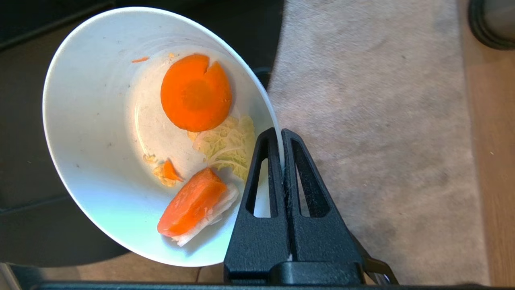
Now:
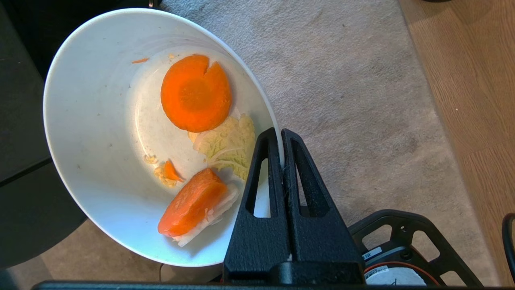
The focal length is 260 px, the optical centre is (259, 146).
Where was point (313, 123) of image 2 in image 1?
[354, 145]
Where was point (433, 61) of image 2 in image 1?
[481, 106]
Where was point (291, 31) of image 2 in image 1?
[351, 54]
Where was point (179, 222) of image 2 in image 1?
moved
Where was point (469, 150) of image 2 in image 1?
[494, 192]
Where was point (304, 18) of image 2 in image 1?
[367, 43]
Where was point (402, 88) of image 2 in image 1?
[445, 126]
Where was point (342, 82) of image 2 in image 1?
[391, 112]
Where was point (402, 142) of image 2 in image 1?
[434, 175]
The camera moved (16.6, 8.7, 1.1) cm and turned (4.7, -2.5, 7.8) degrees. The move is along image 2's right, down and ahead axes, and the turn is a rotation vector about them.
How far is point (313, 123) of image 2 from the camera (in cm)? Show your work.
Same point in image 1: (354, 145)
Lens distortion: small
Corrected for the turn = (354, 145) rotated by (-4.7, 2.5, -7.8) degrees = (368, 153)
Shift in x = 368 - 313 = 55 px
Pixels from centre = 368 - 259 = 109 px
Depth = (focal length * move right - pixels from centre * move ahead) / shift = (260 * 16.6 - 109 * 1.1) / 55 = (4316 - 119.9) / 55 = 4196.1 / 55 = 76.3 cm
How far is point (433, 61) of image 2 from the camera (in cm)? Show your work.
Same point in image 1: (481, 106)
Lens distortion: small
Corrected for the turn = (481, 106) rotated by (-4.7, 2.5, -7.8) degrees = (492, 95)
Shift in x = 492 - 433 = 59 px
Pixels from centre = 492 - 259 = 233 px
Depth = (focal length * move right - pixels from centre * move ahead) / shift = (260 * 16.6 - 233 * 1.1) / 59 = (4316 - 256.3) / 59 = 4059.7 / 59 = 68.8 cm
